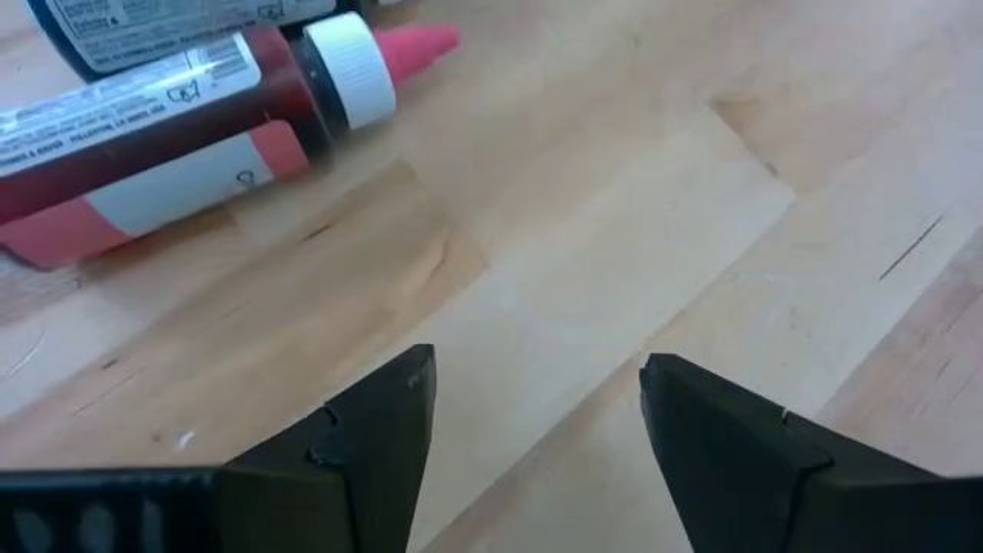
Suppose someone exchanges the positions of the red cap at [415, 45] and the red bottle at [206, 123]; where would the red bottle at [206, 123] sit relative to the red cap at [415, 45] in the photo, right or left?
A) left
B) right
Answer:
B) right
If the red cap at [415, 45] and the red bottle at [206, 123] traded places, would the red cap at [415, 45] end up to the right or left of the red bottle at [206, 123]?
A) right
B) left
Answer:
B) left
